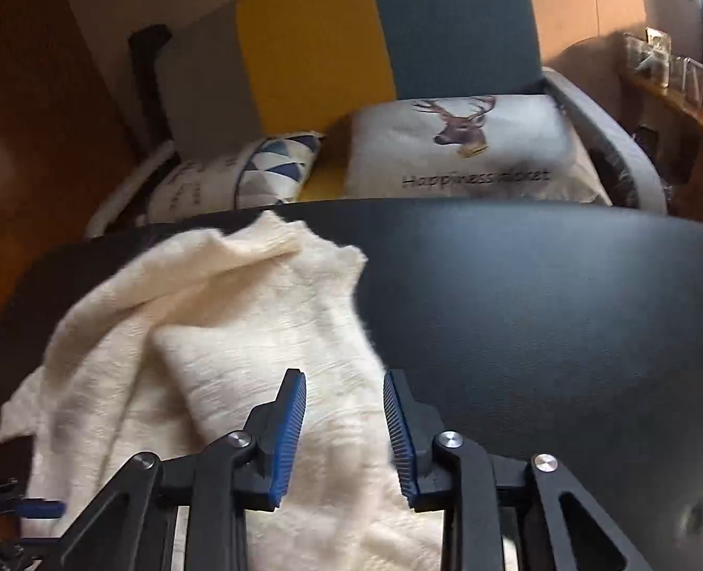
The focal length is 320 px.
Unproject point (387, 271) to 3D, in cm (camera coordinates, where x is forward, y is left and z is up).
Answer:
(25.1, -2.8, 1.1)

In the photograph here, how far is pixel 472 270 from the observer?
9.47 inches

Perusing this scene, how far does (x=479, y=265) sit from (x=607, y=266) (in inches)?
5.13

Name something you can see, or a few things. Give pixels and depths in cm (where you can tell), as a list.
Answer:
- sweater (226, 355)
- triangle-pattern cushion (268, 171)
- table (563, 292): 21.5 cm
- deer cushion (463, 150): 52.0 cm

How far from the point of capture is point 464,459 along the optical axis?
0.067 metres

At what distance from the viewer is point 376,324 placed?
0.223m

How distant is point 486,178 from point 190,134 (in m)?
0.819

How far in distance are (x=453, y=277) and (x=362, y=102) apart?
0.644 meters

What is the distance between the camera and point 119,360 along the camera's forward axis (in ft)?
0.523

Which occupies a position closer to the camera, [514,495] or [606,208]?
[514,495]

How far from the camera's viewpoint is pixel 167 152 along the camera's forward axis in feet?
2.245

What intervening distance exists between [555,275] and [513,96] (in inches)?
21.93

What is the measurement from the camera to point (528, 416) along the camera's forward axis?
0.542 feet

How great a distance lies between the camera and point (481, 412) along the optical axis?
17.3 centimetres

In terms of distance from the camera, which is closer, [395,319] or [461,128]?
[395,319]

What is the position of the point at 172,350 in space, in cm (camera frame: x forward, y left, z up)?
(16.8, 10.6, -3.8)

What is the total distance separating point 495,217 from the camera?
274 mm

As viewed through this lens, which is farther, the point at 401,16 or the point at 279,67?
the point at 279,67
